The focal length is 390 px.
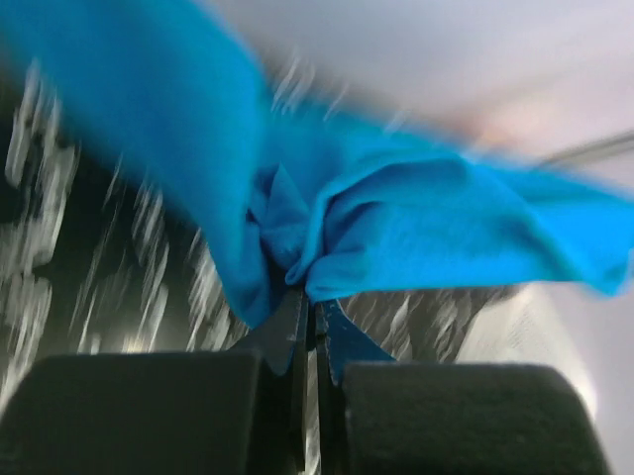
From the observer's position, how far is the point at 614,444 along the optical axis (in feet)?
2.423

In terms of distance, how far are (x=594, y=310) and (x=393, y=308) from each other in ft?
1.538

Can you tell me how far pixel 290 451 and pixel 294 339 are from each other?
0.024 meters

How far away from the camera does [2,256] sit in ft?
1.089

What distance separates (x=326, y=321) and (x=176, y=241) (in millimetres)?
362

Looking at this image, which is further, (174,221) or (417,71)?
(417,71)

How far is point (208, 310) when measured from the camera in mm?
437

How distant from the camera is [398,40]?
0.476 metres

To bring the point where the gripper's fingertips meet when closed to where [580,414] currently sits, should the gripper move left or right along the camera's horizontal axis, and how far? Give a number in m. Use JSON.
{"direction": "right", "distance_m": 0.024}

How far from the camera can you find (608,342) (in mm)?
756

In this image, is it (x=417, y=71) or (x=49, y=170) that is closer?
(x=49, y=170)

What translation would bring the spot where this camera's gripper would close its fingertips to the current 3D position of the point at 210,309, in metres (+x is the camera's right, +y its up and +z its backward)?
(-0.121, -0.058, -0.289)

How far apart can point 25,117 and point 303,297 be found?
0.382 meters

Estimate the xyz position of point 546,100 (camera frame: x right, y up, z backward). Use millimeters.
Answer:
(370, 229, -620)

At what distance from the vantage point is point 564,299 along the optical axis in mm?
825

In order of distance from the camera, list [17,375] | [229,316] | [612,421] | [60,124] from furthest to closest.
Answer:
[612,421] → [229,316] → [60,124] → [17,375]

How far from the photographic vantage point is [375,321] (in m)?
0.595

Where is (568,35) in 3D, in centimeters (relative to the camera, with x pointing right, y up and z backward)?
(30.6, 25.3, -46.9)

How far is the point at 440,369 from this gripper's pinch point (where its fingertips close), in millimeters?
116

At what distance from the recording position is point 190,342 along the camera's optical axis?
41.9 cm

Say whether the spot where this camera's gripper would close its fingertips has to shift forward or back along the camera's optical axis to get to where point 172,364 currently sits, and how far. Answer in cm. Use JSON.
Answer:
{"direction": "back", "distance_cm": 11.4}

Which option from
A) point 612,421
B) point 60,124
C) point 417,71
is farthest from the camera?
point 612,421

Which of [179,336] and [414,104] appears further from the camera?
[414,104]

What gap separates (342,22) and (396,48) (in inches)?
3.46

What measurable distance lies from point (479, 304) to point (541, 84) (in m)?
0.419

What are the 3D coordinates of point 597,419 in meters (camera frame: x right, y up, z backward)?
(0.557, -0.355, -0.761)

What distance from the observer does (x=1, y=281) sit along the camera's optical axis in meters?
0.329
